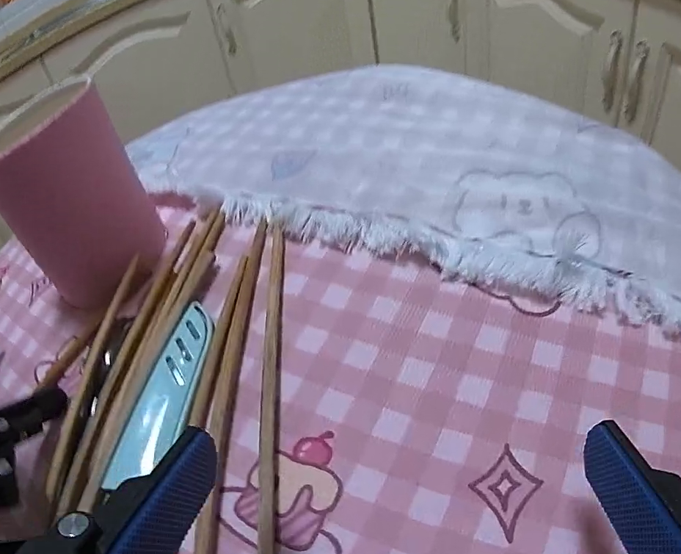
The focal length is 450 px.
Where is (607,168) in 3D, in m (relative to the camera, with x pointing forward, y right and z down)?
(0.233, 0.158, -0.068)

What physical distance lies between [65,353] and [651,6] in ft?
2.447

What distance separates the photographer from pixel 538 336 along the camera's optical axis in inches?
6.86

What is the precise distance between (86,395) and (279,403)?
9.7cm

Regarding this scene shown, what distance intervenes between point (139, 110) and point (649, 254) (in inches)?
45.74

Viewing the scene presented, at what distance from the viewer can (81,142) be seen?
0.188m

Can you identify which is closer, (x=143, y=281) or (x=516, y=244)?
(x=516, y=244)

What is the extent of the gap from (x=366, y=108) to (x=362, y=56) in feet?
3.452

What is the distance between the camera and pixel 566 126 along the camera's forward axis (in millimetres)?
269

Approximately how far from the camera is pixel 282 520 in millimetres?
146

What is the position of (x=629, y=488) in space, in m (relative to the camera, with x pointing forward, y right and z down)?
(0.077, 0.063, 0.047)

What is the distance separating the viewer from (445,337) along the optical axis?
0.184m

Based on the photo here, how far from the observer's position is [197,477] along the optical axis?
0.102m

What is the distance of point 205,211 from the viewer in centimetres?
27.1

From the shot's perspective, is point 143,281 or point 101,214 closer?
point 101,214

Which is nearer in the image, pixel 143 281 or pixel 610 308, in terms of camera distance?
pixel 610 308

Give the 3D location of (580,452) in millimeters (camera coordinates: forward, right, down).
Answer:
(139, 85, 64)

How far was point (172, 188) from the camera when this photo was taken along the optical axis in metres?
0.284

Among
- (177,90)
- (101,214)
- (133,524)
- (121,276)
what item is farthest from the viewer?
(177,90)

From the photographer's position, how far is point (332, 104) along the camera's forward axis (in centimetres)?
33.6

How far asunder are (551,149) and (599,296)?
0.392 feet

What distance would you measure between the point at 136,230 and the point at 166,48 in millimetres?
962

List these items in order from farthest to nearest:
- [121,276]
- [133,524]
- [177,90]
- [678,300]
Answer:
1. [177,90]
2. [121,276]
3. [678,300]
4. [133,524]
